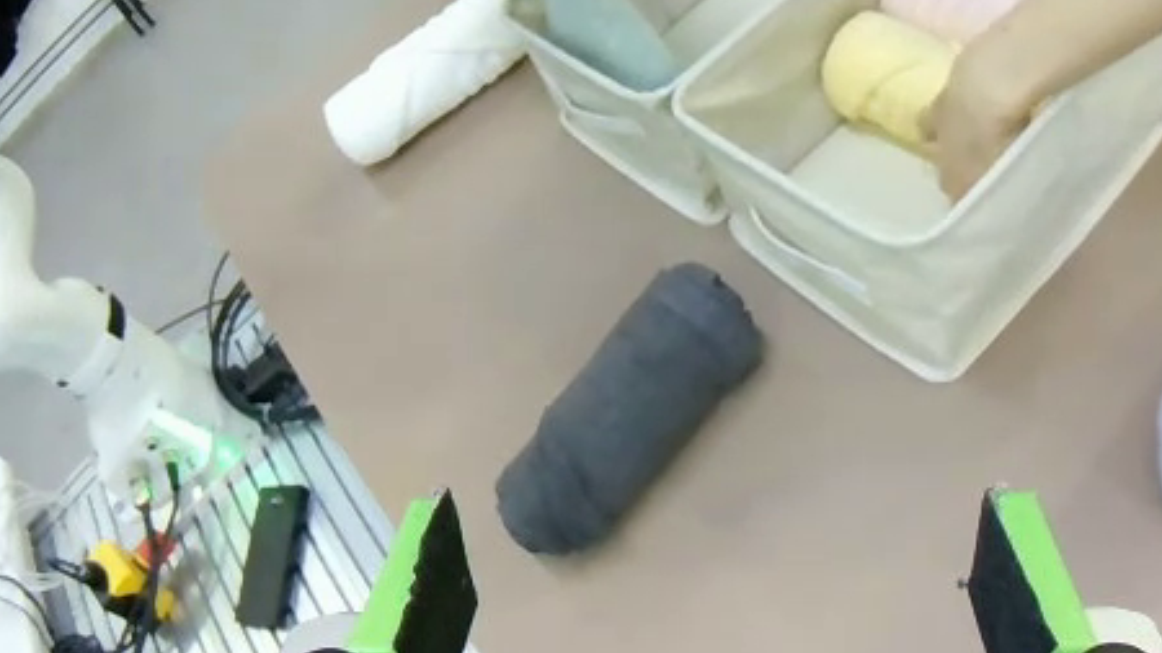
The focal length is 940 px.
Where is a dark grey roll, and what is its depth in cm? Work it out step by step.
Pixel: (685, 344)
Edge pixels: (514, 538), (731, 293)
Size in pixels = sqrt((731 - 514)**2 + (538 - 293)**2) = 327 px
Actual size ~ 20.7 cm
Distance = focal length * actual size / size in pixels = 940 * 20.7 / 327 = 59.5 cm
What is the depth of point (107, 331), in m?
0.818
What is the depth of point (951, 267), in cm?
50.1
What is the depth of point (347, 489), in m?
0.867
